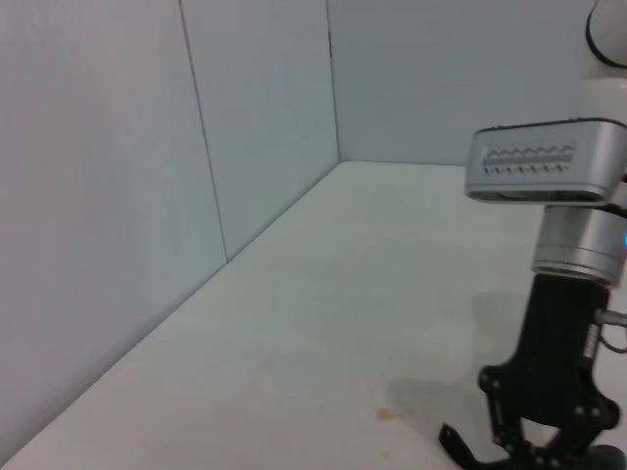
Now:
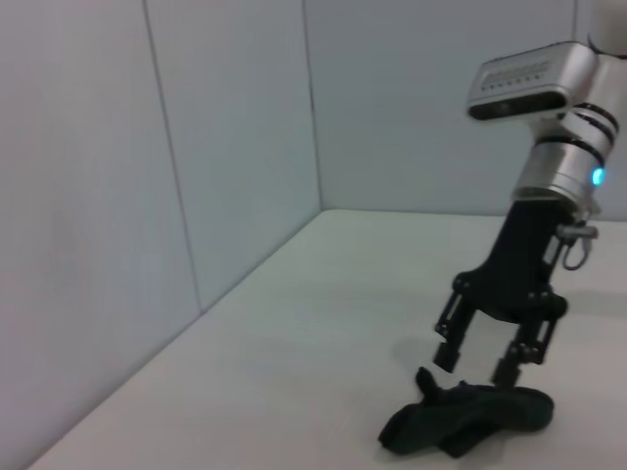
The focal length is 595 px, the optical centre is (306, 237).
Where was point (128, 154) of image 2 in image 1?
[159, 104]
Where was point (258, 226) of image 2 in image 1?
[279, 177]
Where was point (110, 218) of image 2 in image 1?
[142, 168]
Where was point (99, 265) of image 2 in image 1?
[133, 213]
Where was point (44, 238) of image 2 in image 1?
[83, 186]
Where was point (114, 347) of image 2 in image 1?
[148, 291]
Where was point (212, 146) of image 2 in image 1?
[236, 97]
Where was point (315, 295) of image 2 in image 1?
[337, 244]
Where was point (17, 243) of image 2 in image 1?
[58, 190]
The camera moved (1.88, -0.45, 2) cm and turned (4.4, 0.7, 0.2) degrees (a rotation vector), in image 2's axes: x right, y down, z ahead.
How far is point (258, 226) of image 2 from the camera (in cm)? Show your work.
In image 1: (279, 177)
Lens distortion: small
Without the rotation = (279, 177) rotated by (-4.4, -0.7, -0.2) degrees = (272, 223)
Parallax in x = 272 − 258 = 14 px
Pixels from centre = 272 − 306 = -34 px
Depth = (focal length × move right − pixels from centre × move ahead) / parallax = (595 × 1.88 − (-34) × 2) / 14 = (1118.6 − (-68)) / 14 = 1186.6 / 14 = 84.8 cm
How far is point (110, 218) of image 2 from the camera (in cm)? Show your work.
In image 1: (142, 168)
Lens distortion: small
Without the rotation = (142, 168) rotated by (-4.4, -0.7, -0.2) degrees = (135, 214)
Parallax in x = 135 − 110 = 25 px
Pixels from centre = 135 − 306 = -171 px
Depth = (focal length × move right − pixels from centre × move ahead) / parallax = (595 × 1.88 − (-171) × 2) / 25 = (1118.6 − (-342)) / 25 = 1460.6 / 25 = 58.4 cm
